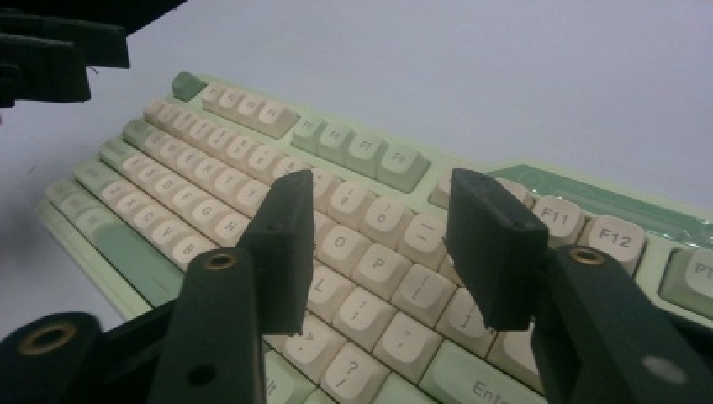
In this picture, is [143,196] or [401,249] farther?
[143,196]

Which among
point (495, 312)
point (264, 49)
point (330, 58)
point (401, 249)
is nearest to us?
point (495, 312)

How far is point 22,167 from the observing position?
295 mm

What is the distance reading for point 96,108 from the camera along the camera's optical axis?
0.334 m

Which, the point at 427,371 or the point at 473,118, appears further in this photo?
the point at 473,118

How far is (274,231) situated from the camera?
0.249ft

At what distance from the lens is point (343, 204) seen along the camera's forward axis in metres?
0.158

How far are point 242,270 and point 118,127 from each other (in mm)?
306

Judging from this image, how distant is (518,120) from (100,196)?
24.7cm

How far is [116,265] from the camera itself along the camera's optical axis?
176 mm

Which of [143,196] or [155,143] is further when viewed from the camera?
[155,143]

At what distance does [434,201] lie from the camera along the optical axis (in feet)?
0.503

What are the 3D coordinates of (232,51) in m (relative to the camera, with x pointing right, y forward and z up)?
(-0.119, 0.352, 0.146)

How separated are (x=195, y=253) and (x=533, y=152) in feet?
0.591

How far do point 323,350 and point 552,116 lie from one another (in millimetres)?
184

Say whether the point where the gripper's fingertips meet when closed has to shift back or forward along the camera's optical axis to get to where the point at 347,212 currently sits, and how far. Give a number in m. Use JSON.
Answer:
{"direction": "forward", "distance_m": 0.043}

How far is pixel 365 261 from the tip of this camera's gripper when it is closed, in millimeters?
34

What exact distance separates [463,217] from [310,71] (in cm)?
24.2

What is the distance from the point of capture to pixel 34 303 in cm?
20.2

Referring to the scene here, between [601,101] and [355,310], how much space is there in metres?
0.191

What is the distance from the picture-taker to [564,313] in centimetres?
6.3

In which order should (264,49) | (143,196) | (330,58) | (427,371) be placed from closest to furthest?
(427,371), (143,196), (330,58), (264,49)

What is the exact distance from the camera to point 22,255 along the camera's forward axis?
230mm

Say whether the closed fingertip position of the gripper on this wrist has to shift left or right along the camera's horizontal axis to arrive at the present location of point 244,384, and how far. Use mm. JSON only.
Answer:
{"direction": "left", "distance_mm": 23}

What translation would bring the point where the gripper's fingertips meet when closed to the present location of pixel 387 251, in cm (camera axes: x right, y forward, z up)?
(0.3, 3.0, -1.3)

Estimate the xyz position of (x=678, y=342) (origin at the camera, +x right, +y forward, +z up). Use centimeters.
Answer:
(4.5, 5.1, -2.0)

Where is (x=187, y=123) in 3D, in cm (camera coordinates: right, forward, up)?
(-10.3, 22.3, 4.8)
